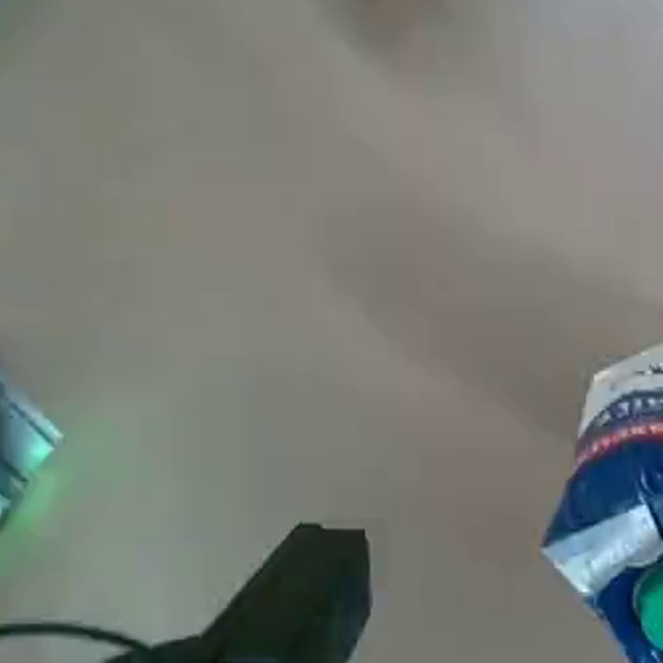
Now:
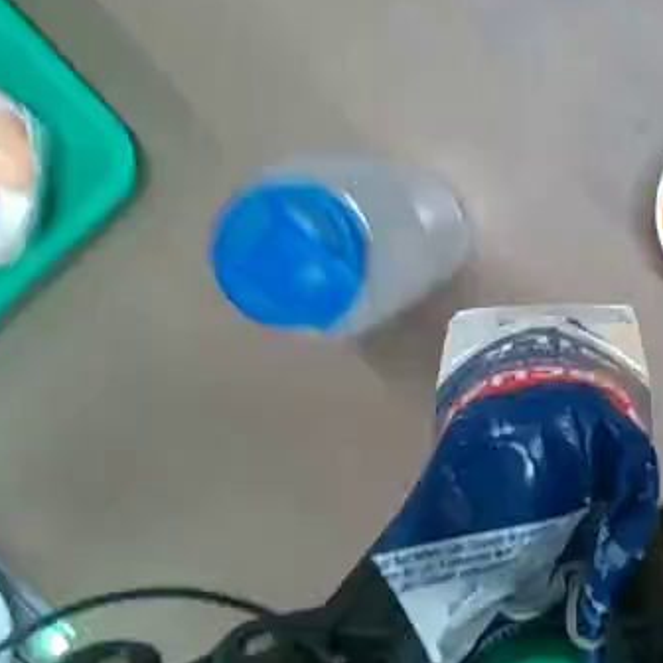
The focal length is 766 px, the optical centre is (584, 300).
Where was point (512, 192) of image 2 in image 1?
out of view
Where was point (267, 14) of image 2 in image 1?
out of view
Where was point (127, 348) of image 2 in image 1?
[84, 60]
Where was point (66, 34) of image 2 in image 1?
out of view
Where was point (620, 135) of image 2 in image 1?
out of view
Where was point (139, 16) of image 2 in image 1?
out of view
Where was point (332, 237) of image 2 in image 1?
out of view
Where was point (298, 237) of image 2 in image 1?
out of view
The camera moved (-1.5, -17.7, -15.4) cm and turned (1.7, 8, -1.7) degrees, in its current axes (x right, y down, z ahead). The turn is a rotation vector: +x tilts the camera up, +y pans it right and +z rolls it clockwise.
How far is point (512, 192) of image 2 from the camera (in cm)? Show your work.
Match in image 1: out of view, so can't triangulate
Depth by eye ≈ 55.4 cm
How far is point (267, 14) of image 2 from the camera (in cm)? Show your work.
Match in image 1: out of view, so can't triangulate
Depth by eye ≈ 53.5 cm
